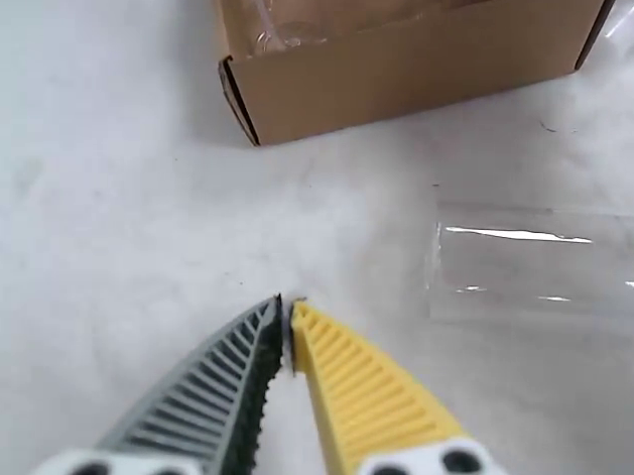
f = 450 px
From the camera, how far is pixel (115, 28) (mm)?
291mm.
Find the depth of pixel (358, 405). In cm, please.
9.5cm.
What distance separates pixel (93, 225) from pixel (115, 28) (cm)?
14.4cm.
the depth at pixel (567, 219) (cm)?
18.0cm.
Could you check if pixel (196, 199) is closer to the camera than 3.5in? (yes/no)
No.
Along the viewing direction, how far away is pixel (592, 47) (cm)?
21.2cm.
